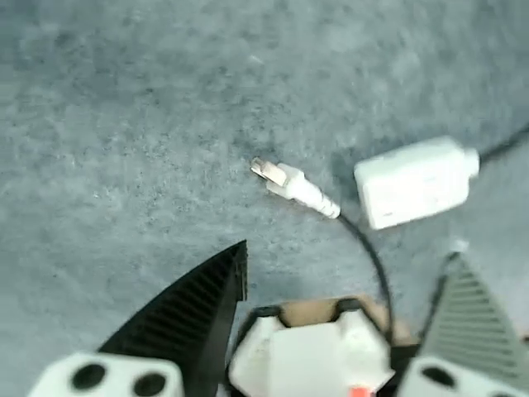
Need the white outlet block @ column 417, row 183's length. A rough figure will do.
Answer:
Best guess, 6 centimetres.
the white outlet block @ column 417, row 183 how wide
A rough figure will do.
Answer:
4 centimetres or so.
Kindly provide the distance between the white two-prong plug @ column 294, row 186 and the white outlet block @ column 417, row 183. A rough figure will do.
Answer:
Roughly 6 centimetres.
